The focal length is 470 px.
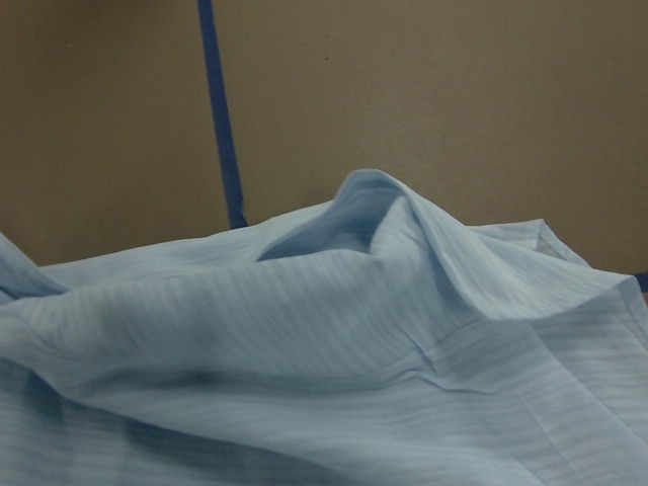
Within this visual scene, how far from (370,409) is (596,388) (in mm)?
100

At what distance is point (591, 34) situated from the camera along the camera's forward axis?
305 millimetres

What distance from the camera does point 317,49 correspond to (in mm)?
311

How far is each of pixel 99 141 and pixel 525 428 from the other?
0.278m

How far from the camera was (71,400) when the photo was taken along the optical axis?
0.209 meters

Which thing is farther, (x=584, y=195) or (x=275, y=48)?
(x=275, y=48)

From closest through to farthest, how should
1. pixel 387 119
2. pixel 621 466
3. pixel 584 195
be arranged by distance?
pixel 621 466
pixel 584 195
pixel 387 119

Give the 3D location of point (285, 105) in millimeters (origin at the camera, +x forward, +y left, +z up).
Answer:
(291, 25, 84)

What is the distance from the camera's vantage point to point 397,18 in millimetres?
320

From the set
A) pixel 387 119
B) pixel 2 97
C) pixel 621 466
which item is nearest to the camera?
pixel 621 466

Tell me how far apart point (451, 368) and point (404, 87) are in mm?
174

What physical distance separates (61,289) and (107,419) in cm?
7.0

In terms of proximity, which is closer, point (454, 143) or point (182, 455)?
point (182, 455)

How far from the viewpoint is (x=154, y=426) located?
0.677 ft

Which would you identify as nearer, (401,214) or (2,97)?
(401,214)

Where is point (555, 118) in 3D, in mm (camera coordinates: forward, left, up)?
(277, -136, 73)

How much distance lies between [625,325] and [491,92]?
0.154 metres

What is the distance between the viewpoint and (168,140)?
0.929ft

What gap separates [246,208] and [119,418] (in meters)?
0.120

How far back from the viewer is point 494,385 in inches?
8.16

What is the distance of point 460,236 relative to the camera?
22.0cm

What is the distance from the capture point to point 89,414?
210mm

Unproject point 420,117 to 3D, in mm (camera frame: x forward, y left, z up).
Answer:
(282, -58, 75)
